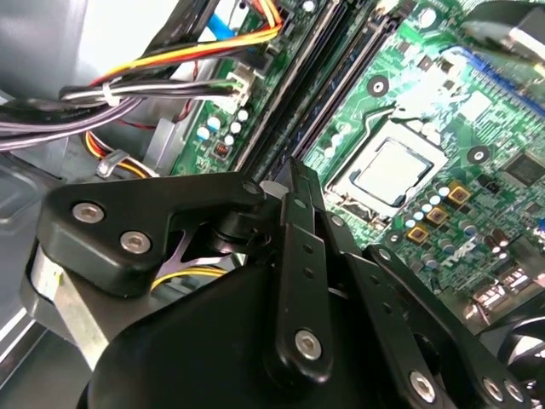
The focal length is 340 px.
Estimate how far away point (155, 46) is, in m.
0.139
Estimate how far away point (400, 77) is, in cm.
18.2
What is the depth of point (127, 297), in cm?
7.4
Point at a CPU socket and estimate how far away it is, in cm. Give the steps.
Pixel: (394, 162)
Edges: (358, 203), (419, 134)
Size in pixels = √((419 − 358)² + (203 − 134)²) = 92 px
Physical size ≈ 5.5 cm
Distance = focal length × physical size ÷ size in pixels = 340 × 5.5 ÷ 92 = 20.3 cm
